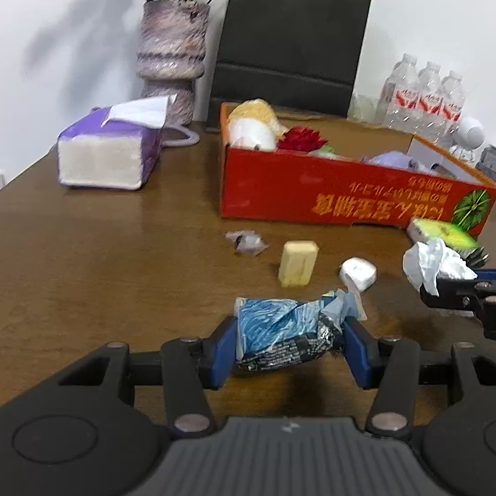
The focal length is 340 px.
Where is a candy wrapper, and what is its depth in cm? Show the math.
Pixel: (280, 332)
Endpoints: (295, 300), (305, 361)
Size in the image = sqrt((305 - 295)^2 + (361 - 300)^2) = 62 px
Real size: about 2.8 cm
Depth = focal length * real size / size in the image = 340 * 2.8 / 62 = 15.4 cm
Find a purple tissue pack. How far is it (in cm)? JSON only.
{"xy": [114, 155], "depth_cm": 30.4}
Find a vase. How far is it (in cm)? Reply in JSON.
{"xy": [172, 51], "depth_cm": 48.2}
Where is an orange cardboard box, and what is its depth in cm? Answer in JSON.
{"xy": [282, 185], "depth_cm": 30.0}
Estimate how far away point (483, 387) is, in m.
0.066
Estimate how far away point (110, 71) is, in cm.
58.4
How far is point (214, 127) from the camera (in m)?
0.572
